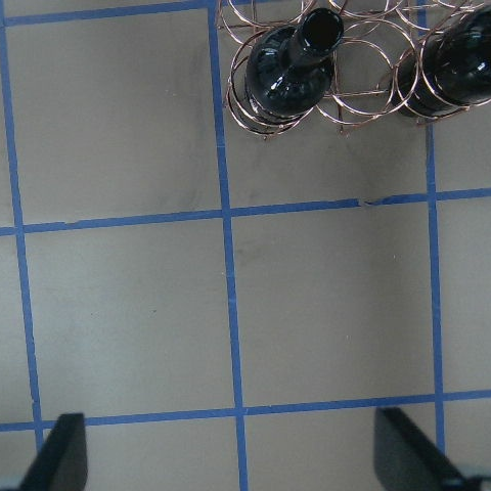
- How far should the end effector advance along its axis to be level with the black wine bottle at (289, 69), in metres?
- About 0.208 metres, forward only.
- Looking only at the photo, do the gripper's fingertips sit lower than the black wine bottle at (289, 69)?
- Yes.
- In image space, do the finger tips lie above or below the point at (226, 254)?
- The finger tips appear below the point at (226, 254) in the image.
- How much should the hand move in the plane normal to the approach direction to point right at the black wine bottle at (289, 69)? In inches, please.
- The in-plane displacement from the gripper axis to the black wine bottle at (289, 69) amounts to 2.4 inches right and 6.8 inches up.
